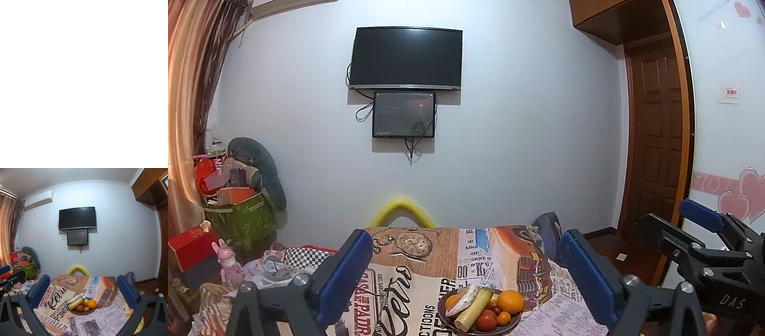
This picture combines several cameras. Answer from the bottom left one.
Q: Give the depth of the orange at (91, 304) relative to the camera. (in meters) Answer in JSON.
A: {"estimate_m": 0.408}
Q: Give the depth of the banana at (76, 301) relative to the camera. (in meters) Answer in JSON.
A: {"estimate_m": 0.406}
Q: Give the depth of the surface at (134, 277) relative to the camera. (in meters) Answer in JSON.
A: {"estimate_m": 1.325}
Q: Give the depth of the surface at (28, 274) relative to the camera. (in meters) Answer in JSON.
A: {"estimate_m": 1.309}
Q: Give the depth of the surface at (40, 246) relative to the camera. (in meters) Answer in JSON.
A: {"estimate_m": 1.596}
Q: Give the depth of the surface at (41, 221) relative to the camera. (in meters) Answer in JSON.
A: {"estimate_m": 1.551}
